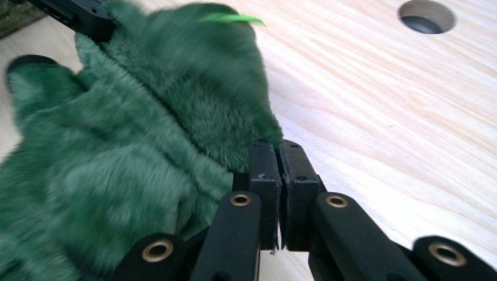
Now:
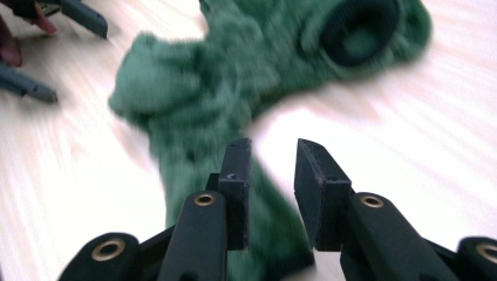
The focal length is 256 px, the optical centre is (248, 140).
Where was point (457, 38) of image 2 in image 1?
[344, 168]
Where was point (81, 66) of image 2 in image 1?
out of view
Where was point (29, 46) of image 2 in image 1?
out of view
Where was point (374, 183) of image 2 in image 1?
out of view
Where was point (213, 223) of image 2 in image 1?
on the gripper
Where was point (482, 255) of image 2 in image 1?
on the gripper
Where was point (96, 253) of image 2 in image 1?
on the gripper
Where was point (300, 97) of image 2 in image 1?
hidden
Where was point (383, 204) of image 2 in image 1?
on the gripper
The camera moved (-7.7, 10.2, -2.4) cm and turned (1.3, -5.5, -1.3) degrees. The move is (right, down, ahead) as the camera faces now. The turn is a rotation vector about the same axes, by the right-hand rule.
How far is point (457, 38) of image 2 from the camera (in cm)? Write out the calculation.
Same point in image 1: (344, 168)
Lens distortion: small
Without the rotation = (344, 168) rotated by (-1.3, 5.5, 1.3) degrees = (373, 178)
Shift in y = 178 − 38 = 140 px
Pixels from centre = 178 − 140 = 38 px
Depth = (focal length × move down − pixels from centre × move ahead) / shift = (256 × 10.2 − 38 × (-2.4)) / 140 = (2611.2 − (-91.2)) / 140 = 2702.4 / 140 = 19.3 cm
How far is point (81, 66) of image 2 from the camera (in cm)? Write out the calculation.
Same point in image 1: out of view, so can't triangulate
Depth ≈ 24.1 cm
